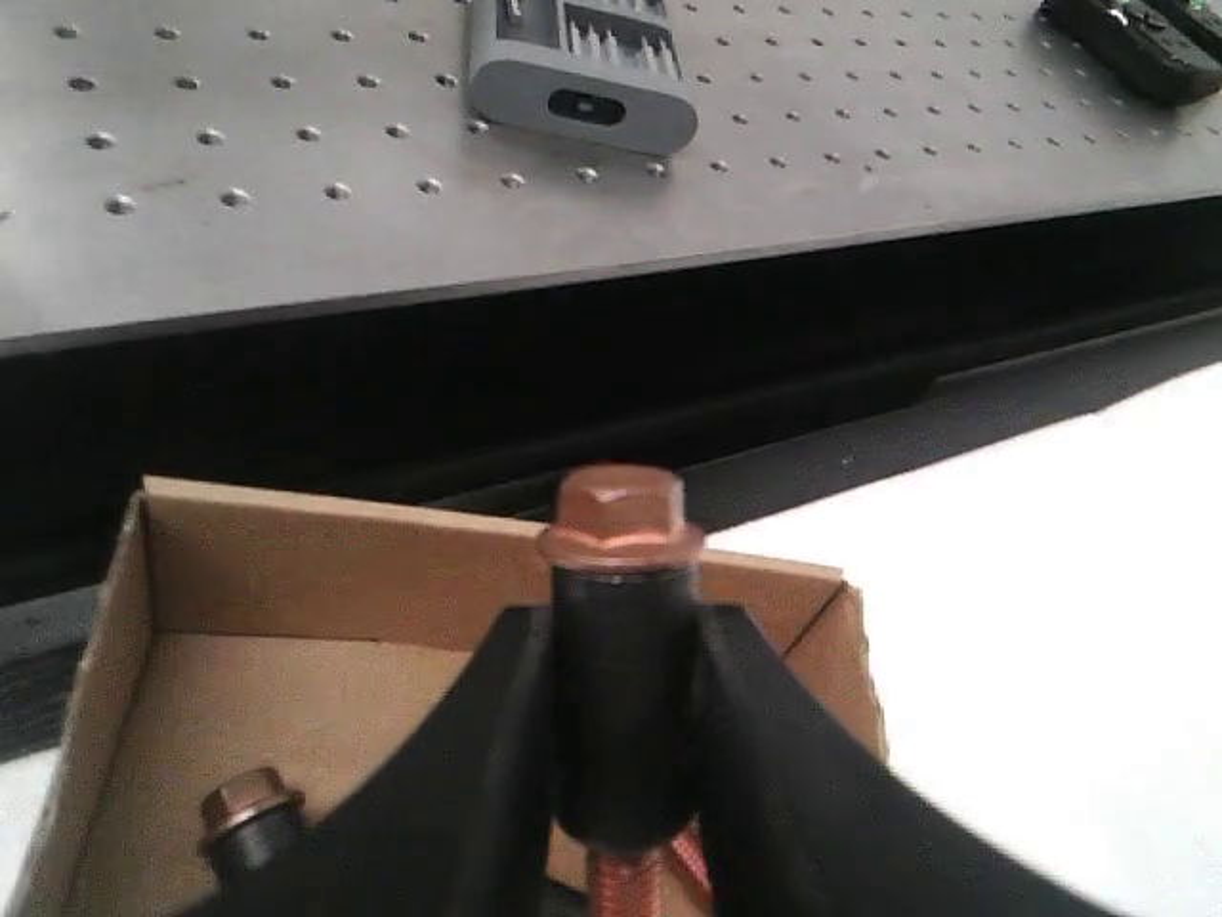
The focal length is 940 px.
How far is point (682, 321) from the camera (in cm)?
28.0
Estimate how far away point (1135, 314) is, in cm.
44.3
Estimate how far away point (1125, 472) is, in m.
0.35
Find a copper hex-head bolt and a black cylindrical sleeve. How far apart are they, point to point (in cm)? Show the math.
Copper hex-head bolt: at (621, 522), depth ~ 10.5 cm
Black cylindrical sleeve: at (621, 736), depth ~ 10.5 cm
Offset in the image plane ~ 2.4 cm
Depth offset = 10.5 - 10.5 = 0.0 cm
Total distance = sqrt(offset in the image plane**2 + depth offset**2) = sqrt(2.4**2 + 0.0**2) = 2.4 cm
